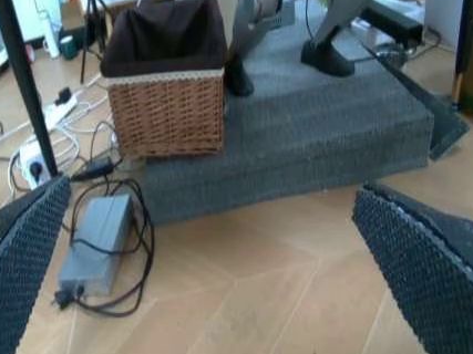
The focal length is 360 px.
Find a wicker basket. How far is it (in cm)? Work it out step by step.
Position in the image: (167, 113)
Opposite edges: (113, 115), (222, 111)
Size in the image = √((222 − 113)² + (115 − 111)²) = 109 px
Physical size ≈ 28.7 cm
Depth = focal length × physical size ÷ size in the image = 360 × 28.7 ÷ 109 = 94.8 cm
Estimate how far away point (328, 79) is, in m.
1.125
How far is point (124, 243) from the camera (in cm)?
96.3
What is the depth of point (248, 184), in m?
0.969
